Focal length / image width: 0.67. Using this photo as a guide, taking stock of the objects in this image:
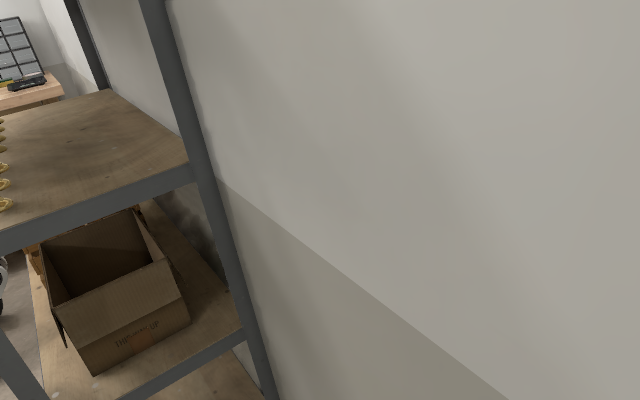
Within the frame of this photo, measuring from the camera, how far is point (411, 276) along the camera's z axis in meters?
0.413

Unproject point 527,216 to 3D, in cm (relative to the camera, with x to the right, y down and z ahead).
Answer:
(13.2, 1.0, 27.7)

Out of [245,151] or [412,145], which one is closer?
[412,145]

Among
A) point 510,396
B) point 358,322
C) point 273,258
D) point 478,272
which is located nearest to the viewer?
point 478,272

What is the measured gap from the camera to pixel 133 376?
36.49 inches

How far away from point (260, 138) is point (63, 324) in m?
0.598

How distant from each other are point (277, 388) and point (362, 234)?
0.842 meters

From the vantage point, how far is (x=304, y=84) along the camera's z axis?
43.8 cm

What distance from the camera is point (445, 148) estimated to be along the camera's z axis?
12.29 inches

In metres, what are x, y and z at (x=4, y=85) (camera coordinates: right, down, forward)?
(-1.611, -0.585, 2.227)

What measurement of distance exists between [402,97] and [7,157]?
1.000 metres

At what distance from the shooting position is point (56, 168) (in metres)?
0.868

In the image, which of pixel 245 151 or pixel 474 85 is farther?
pixel 245 151

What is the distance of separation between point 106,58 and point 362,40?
125.4 centimetres

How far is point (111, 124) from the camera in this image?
42.87 inches

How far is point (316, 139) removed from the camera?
0.461 metres

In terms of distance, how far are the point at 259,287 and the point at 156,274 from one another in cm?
23.0

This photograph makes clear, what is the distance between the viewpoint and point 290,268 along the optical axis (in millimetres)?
690

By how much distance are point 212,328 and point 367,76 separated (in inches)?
32.61

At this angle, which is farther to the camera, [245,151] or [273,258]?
[273,258]

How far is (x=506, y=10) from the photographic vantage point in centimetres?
23.5

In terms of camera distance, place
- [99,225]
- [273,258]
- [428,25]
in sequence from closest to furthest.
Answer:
[428,25]
[273,258]
[99,225]

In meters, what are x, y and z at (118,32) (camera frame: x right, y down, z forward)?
(-0.488, -0.406, 1.056)
